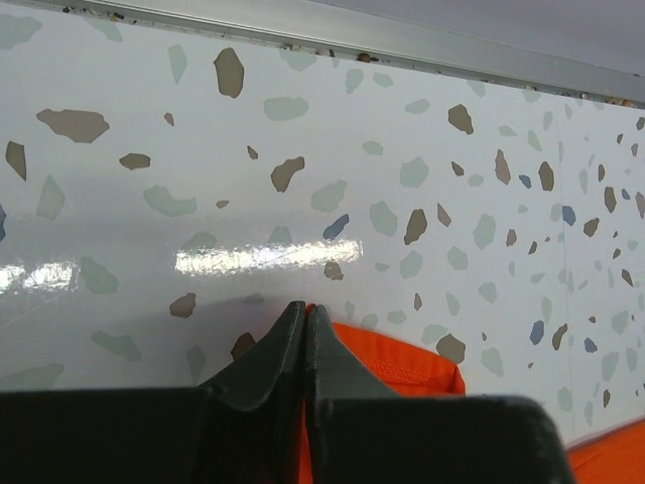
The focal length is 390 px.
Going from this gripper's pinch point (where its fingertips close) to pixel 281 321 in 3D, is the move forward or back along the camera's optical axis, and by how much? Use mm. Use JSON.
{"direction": "back", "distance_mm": 28}

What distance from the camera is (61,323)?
5.34 inches

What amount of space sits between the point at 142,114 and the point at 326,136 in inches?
3.03

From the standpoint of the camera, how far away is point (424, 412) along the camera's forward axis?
1.27 inches

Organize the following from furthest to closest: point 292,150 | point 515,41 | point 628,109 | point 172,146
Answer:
point 628,109, point 515,41, point 292,150, point 172,146

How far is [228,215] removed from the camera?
161 millimetres

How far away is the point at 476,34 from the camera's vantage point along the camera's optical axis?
0.230m

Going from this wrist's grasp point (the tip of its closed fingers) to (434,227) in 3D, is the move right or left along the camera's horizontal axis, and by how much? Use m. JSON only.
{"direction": "right", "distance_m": 0.064}

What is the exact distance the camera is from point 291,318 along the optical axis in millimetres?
122

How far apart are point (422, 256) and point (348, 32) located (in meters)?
0.119

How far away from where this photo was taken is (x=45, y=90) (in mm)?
135

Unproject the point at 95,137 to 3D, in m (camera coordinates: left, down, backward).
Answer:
(0.085, -0.039, -0.141)

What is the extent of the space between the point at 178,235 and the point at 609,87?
327 millimetres

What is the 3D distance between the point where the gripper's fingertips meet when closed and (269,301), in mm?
27

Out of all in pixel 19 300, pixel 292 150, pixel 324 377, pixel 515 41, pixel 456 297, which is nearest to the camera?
pixel 324 377

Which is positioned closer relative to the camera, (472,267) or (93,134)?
(93,134)

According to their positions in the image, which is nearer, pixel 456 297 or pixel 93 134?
pixel 93 134

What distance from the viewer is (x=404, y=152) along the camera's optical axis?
200mm

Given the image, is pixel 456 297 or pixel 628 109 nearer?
pixel 456 297

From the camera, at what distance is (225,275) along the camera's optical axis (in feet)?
0.526

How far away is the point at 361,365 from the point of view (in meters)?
0.087

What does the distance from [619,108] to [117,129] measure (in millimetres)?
330

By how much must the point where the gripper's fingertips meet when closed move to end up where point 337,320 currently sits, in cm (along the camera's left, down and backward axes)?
(-1.2, 1.0, -3.4)

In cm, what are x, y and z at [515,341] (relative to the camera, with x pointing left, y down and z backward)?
(-11.2, 5.8, -23.4)

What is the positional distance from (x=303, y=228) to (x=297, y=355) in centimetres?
8.8

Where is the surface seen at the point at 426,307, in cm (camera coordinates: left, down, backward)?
(-5.1, 3.2, -20.5)

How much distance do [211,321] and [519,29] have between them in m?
0.241
